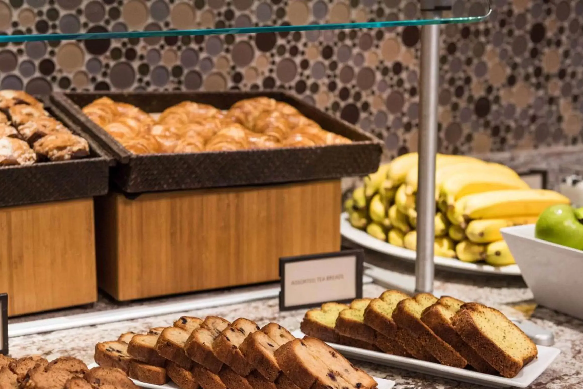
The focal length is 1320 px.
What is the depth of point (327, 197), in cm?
195.3
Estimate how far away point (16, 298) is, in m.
1.793
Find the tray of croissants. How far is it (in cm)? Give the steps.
Pixel: (219, 139)
Opposite edges: (53, 98), (381, 150)
Size in pixels = sqrt((381 - 53)**2 + (150 - 98)**2) = 332 px
Real size ~ 48.3 cm
Distance = focal length * real size / size in pixels = 1320 * 48.3 / 332 = 192.0 cm
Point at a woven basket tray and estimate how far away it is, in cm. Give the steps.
Pixel: (228, 162)
Opposite edges: (52, 98), (378, 157)
Size in pixels = sqrt((378 - 52)**2 + (157 - 98)**2) = 331 px
Real size ~ 47.2 cm
Distance = focal length * real size / size in pixels = 1320 * 47.2 / 331 = 188.2 cm
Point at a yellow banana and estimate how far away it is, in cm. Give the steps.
Pixel: (504, 204)
Opposite edges: (448, 211), (567, 198)
Size in pixels = sqrt((567 - 448)**2 + (211 - 198)**2) = 120 px
Real size ~ 18.1 cm
Distance = focal length * real size / size in pixels = 1320 * 18.1 / 120 = 199.1 cm
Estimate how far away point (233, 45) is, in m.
2.191
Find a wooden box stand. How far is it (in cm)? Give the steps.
Pixel: (211, 235)
Opposite edges: (97, 253), (339, 214)
Size in pixels = sqrt((339 - 97)**2 + (253 - 214)**2) = 245 px
Real size ~ 35.0 cm
Distance = focal length * real size / size in pixels = 1320 * 35.0 / 245 = 188.6 cm
